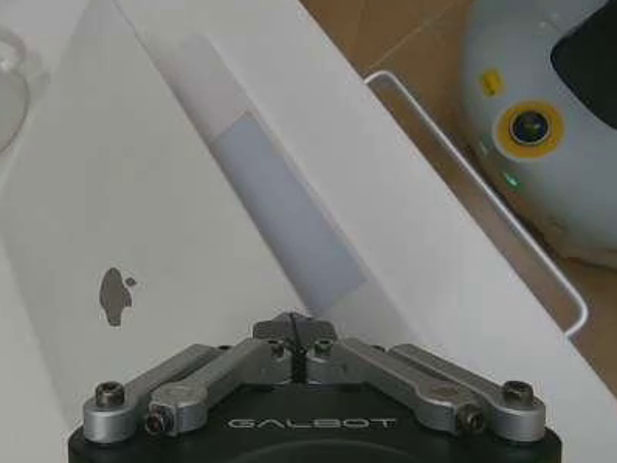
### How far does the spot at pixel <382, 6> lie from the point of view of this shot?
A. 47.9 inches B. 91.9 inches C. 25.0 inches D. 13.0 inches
A.

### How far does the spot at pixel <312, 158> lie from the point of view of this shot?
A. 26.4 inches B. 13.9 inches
B.

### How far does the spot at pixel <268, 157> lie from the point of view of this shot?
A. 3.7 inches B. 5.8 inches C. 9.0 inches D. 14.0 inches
D.

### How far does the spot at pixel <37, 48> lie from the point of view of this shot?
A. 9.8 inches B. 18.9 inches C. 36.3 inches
B.

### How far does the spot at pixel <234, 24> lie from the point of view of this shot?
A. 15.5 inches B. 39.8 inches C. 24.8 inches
A.

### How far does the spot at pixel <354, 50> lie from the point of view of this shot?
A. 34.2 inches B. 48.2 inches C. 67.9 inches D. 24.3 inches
B.

